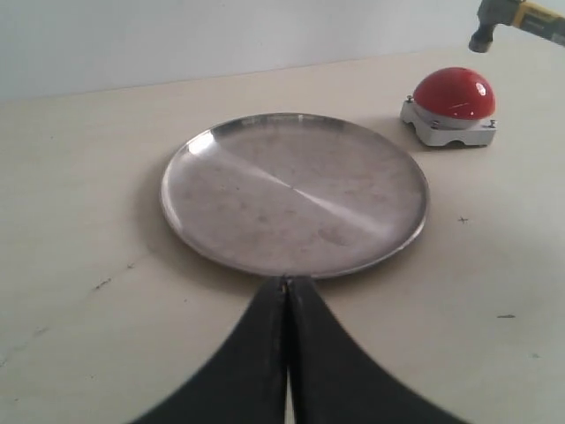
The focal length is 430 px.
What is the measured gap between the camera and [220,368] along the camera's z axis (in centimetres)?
7.4

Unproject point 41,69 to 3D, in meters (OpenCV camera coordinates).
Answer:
(-0.313, -0.161, 0.575)

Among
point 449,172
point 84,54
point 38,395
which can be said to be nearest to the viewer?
point 38,395

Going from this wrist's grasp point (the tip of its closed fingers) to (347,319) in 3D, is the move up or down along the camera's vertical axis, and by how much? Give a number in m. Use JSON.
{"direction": "down", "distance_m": 0.061}

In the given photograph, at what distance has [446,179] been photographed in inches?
18.04

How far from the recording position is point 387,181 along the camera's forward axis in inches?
17.41

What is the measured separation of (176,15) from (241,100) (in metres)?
0.14

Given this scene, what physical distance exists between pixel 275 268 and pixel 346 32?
1.556 feet

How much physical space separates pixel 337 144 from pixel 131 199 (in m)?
0.23

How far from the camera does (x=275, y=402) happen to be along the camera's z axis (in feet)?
0.21

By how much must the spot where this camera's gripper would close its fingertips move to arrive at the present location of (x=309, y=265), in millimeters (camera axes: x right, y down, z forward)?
(22, 28, 239)

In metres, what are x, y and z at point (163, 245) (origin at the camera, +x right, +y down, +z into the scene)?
(-0.102, 0.046, 0.378)

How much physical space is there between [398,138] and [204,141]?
0.757 ft

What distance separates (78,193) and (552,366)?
1.391 feet

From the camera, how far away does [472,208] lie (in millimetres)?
422

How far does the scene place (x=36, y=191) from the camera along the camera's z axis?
1.429 feet

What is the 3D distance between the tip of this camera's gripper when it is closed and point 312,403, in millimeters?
57

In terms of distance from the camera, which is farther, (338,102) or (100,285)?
(338,102)

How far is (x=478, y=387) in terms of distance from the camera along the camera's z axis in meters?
0.28

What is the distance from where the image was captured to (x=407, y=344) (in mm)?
305

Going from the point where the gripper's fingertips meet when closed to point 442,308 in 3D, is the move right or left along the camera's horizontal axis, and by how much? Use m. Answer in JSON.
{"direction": "right", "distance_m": 0.120}

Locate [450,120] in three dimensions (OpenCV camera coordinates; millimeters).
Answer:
(188, -79, 484)

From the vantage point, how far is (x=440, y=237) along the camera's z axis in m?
0.39

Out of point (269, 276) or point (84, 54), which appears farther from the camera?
point (84, 54)

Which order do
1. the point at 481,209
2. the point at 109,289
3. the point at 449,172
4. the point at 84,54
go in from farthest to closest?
the point at 84,54 → the point at 449,172 → the point at 481,209 → the point at 109,289

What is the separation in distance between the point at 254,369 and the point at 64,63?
61.3cm

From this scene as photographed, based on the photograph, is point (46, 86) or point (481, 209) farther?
point (46, 86)
